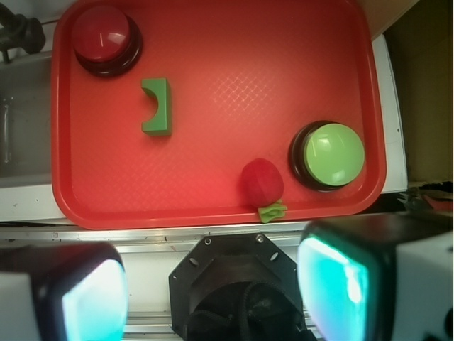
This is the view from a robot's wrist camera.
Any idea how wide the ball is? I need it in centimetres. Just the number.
4.5
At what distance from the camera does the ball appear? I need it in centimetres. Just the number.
25.0
